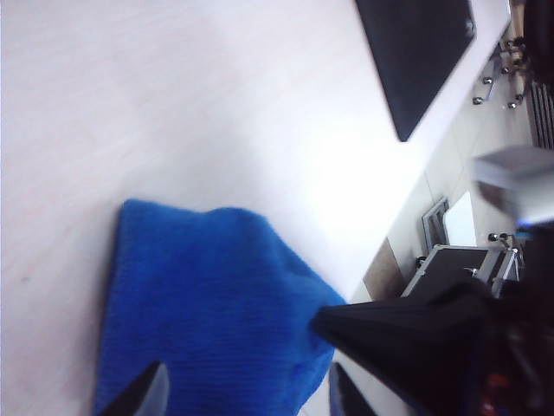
Looking at the spot at pixel (57, 307) and the spot at pixel (507, 132), the one further back is the spot at pixel (507, 132).
The camera is separated from the spot at pixel (325, 106) by thirty centimetres.
Between the spot at pixel (66, 81) and the spot at pixel (299, 62), the one that comes first in depth is the spot at pixel (66, 81).
The real-world distance between the spot at pixel (66, 81) and the spot at pixel (325, 106) is approximately eighteen centimetres.
The distance from the camera to the spot at pixel (3, 340) comes out to fifteen centimetres.
The estimated depth of the spot at pixel (53, 327) from the camera is sixteen centimetres.
